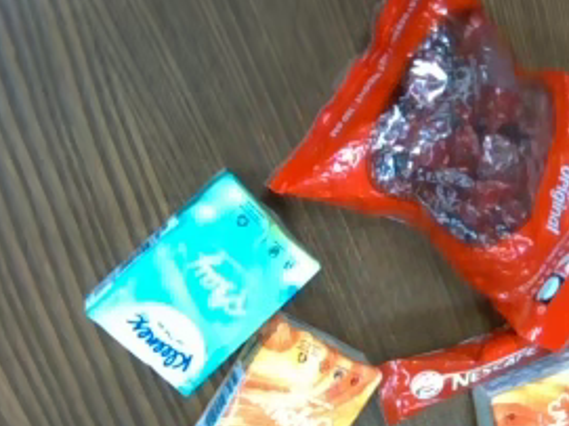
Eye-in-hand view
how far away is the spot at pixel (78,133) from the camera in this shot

26.8 cm

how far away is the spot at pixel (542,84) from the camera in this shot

27.3 cm

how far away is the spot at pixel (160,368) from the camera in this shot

26.0 cm

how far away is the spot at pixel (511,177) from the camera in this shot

26.5 cm

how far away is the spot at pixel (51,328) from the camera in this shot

27.8 cm

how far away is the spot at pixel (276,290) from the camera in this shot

26.3 cm

